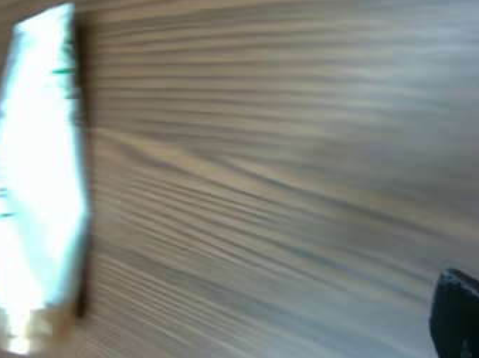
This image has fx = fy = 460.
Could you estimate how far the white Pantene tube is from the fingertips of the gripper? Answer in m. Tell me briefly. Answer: 0.215 m away.
